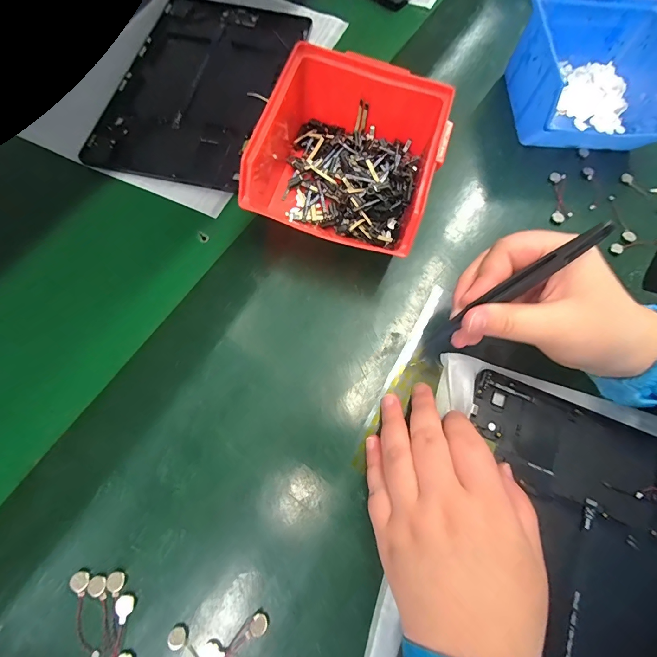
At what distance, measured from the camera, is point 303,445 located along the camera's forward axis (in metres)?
0.233

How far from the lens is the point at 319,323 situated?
261 mm

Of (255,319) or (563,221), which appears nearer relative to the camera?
(255,319)

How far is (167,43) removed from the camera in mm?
367

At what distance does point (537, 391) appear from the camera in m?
0.246

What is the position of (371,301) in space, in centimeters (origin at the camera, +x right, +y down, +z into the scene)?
(3.3, -2.0, 26.9)

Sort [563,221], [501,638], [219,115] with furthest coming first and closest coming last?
[219,115]
[563,221]
[501,638]

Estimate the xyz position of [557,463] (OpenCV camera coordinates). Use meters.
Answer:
(0.152, 0.090, 0.231)

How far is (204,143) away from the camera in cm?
32.8

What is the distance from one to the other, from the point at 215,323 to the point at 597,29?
0.433 metres

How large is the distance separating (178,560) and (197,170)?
295 mm

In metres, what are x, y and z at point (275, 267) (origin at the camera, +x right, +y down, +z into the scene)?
(-0.040, -0.046, 0.274)

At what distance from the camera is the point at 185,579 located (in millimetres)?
207

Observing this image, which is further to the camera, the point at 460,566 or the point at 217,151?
the point at 217,151

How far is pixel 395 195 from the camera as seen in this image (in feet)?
0.898

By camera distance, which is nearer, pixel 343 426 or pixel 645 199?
pixel 343 426

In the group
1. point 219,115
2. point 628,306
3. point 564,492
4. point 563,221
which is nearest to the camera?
point 628,306

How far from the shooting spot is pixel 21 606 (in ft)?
0.644

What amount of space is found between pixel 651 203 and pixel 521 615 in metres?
0.350

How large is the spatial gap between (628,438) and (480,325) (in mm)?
145

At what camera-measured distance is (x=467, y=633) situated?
0.498 feet

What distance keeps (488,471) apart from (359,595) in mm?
105

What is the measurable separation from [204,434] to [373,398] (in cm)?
11.2
